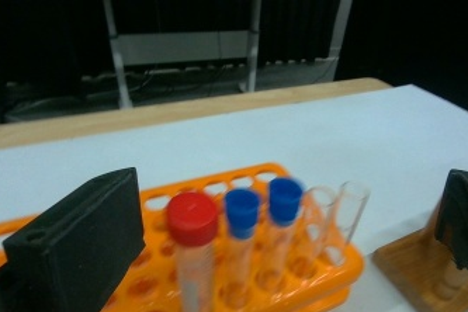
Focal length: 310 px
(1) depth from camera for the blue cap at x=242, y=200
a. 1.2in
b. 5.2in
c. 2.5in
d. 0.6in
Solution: b
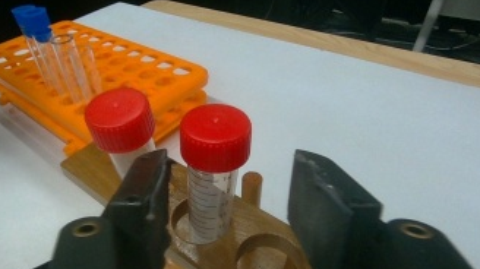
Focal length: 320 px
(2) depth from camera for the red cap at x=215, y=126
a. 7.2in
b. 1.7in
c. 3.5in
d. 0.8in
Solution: c
